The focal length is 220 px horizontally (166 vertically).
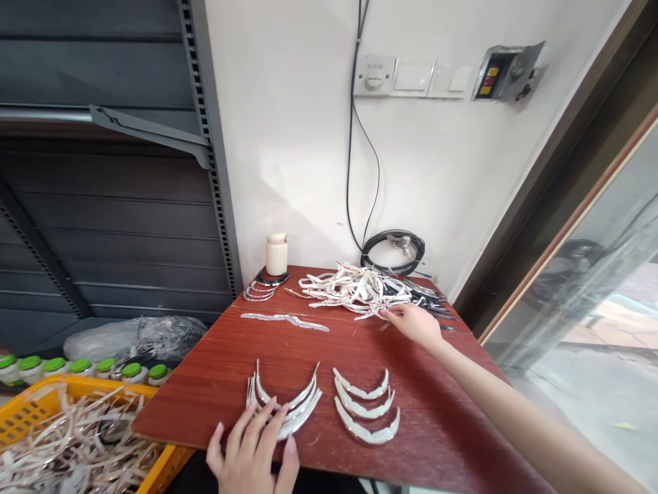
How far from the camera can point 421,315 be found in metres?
0.437

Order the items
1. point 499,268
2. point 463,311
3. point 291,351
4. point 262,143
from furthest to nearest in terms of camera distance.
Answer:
point 463,311 > point 499,268 > point 262,143 > point 291,351

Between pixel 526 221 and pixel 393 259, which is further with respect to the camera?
pixel 393 259

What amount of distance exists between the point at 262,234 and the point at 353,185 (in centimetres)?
35.7

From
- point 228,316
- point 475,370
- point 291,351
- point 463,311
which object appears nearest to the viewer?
point 475,370

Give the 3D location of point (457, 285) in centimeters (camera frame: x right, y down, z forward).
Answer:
(41.4, 16.6, 73.7)

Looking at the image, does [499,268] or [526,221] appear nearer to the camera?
[526,221]

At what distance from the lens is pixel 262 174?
606 millimetres

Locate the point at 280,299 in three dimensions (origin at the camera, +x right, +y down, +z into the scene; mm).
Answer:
(-134, 190, 576)

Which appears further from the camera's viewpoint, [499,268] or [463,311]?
[463,311]

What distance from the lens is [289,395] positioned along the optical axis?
336 mm

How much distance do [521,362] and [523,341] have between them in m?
0.434

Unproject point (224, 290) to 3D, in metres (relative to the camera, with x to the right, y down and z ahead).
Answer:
(-0.396, 0.215, 0.783)

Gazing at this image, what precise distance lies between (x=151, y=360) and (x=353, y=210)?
3.194 feet

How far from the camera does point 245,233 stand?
2.348 ft

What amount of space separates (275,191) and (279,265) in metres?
0.311

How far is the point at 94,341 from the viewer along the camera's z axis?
0.711 m

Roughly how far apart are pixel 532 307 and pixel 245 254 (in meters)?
0.955

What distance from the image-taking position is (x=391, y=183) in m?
0.645

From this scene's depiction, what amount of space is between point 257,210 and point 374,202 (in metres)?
0.361

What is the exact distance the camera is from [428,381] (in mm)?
384

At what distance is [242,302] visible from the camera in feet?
1.800

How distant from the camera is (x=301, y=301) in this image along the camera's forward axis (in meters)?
0.577
